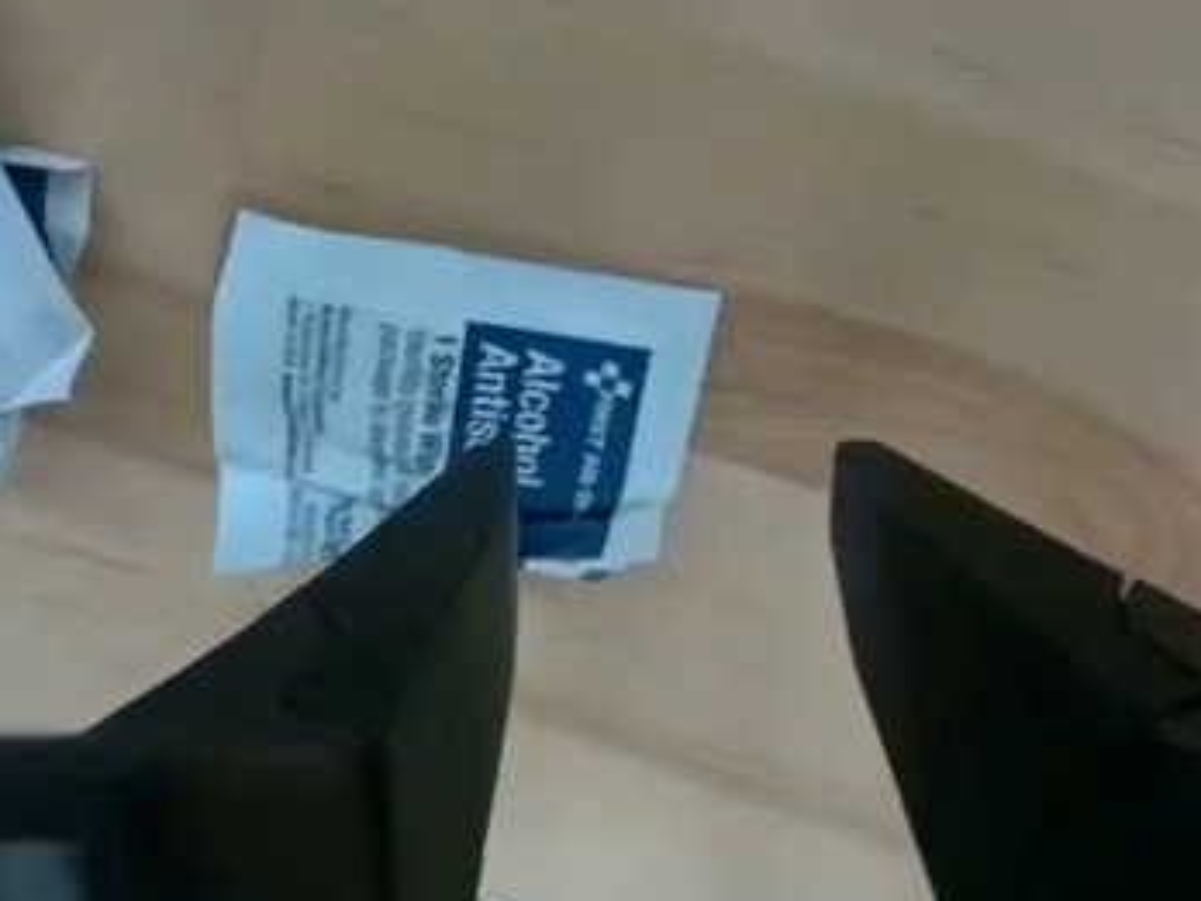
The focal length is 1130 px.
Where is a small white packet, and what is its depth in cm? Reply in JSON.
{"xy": [405, 353], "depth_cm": 11.8}
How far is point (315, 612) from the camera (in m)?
0.071
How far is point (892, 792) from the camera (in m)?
0.152
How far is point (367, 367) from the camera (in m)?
0.119
